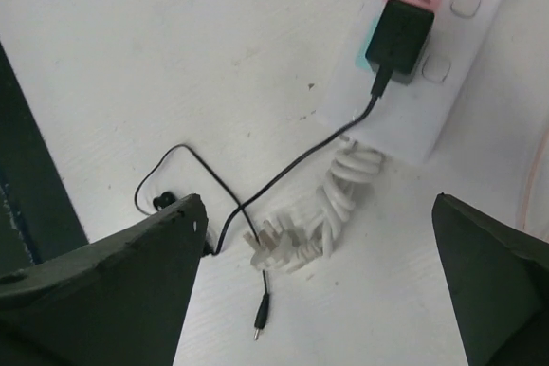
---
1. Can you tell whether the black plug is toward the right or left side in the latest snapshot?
Right.
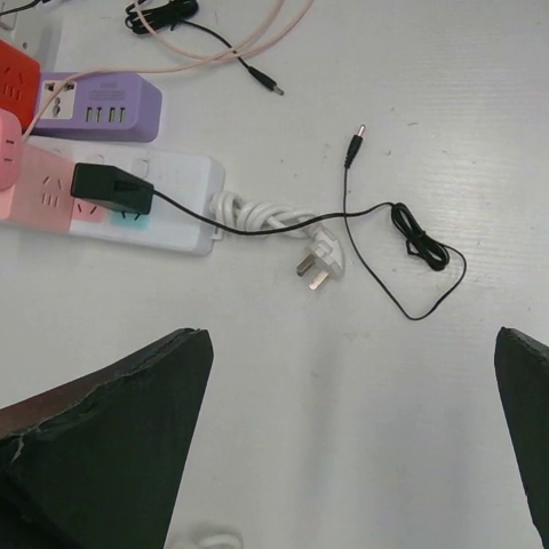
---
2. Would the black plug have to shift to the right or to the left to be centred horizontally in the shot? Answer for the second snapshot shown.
Right.
